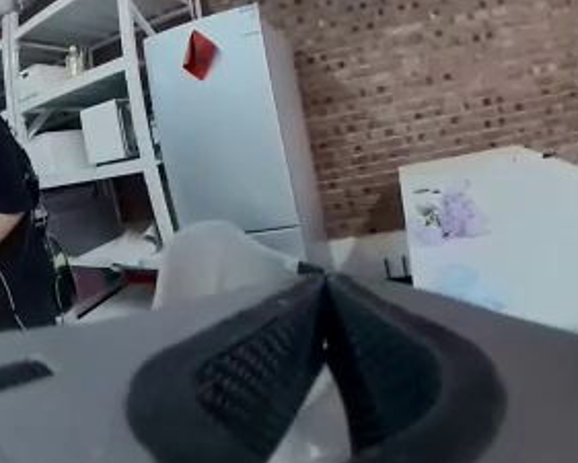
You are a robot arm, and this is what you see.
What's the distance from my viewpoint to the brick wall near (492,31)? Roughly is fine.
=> 115 cm
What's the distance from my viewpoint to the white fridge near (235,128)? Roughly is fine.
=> 110 cm
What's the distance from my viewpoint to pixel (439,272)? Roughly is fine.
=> 56 cm
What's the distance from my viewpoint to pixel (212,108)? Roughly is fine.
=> 109 cm
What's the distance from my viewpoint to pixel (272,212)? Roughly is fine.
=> 119 cm
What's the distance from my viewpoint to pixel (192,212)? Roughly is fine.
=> 129 cm
